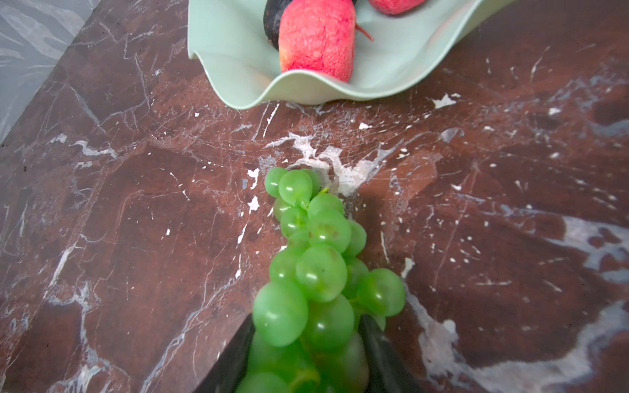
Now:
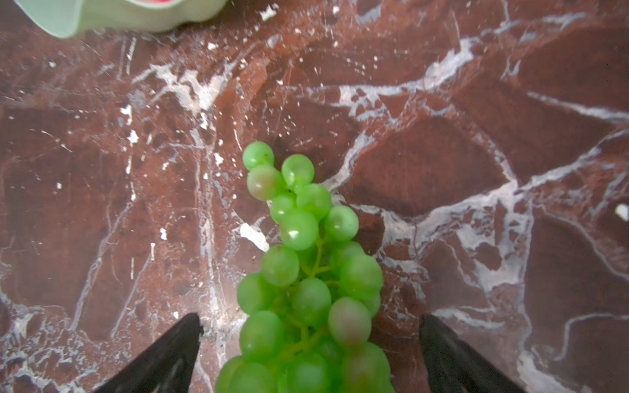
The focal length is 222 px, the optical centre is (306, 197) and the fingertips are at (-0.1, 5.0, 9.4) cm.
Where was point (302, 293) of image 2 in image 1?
out of view
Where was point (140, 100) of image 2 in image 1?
[270, 166]
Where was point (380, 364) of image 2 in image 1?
out of view
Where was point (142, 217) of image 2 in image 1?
[241, 303]
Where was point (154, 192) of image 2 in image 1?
[262, 276]
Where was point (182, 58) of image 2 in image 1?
[326, 133]
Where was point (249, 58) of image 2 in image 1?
[413, 149]
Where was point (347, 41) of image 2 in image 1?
[577, 155]
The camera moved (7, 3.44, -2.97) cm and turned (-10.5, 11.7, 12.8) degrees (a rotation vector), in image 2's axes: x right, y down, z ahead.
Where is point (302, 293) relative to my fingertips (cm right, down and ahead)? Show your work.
Same point in image 1: out of view, so can't triangulate
Depth by eye ≈ 10.1 cm
Right of the camera ≈ -0.1 cm
Down from the camera ≈ 4.1 cm
Offset = (right, down, depth) − fingertips = (-0.1, 4.1, 10.1) − (-0.1, 5.0, 9.4) = (0.0, -0.9, 0.7) cm
Is that point where the fingertips would close? maybe
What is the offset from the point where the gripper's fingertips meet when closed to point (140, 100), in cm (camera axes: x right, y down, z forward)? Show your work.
Same point in image 1: (270, 166)
Lens distortion: small
Without the rotation = (270, 166) rotated by (10.5, -11.7, -12.8) degrees = (207, 135)
Shift in x = 207 − 140 = 67 px
Pixels from centre = 207 − 306 = -99 px
Depth = (focal length × move right − pixels from centre × move ahead) ÷ shift = (222 × 7 − (-99) × (-2.97)) ÷ 67 = (1554 − 294.03) ÷ 67 = 1259.97 ÷ 67 = 18.8 cm
Right of the camera ≈ -14.0 cm
Down from the camera ≈ -7.8 cm
Offset = (right, down, depth) − fingertips = (-14.0, -7.8, 18.8) − (-0.1, 5.0, 9.4) = (-13.9, -12.8, 9.4) cm
Is that point where the fingertips would close? no
